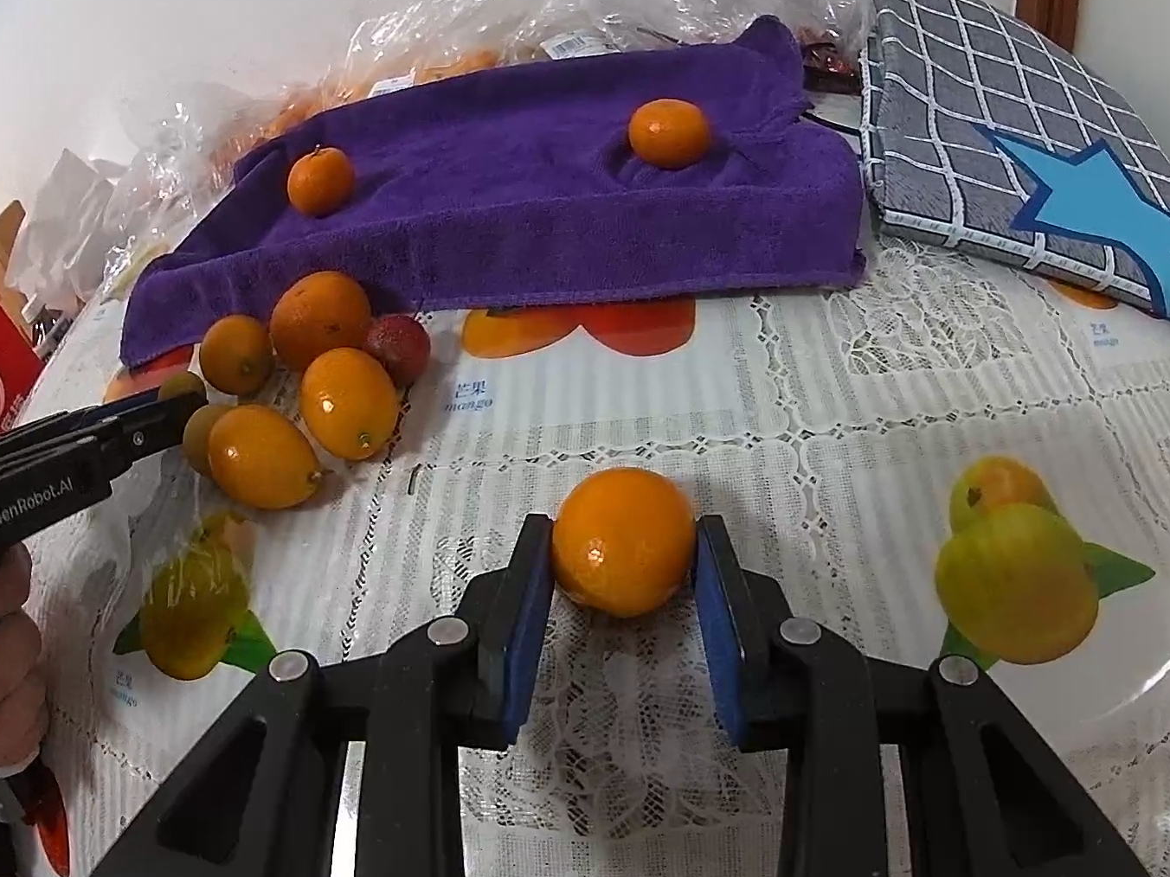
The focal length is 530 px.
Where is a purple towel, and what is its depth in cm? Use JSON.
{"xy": [504, 188], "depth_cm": 24.8}
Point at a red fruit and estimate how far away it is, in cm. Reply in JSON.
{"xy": [398, 340], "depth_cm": 16.4}
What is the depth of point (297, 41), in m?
0.389
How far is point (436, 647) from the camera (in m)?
0.069
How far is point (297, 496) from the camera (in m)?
0.138
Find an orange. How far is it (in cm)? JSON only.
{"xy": [624, 527], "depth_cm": 10.2}
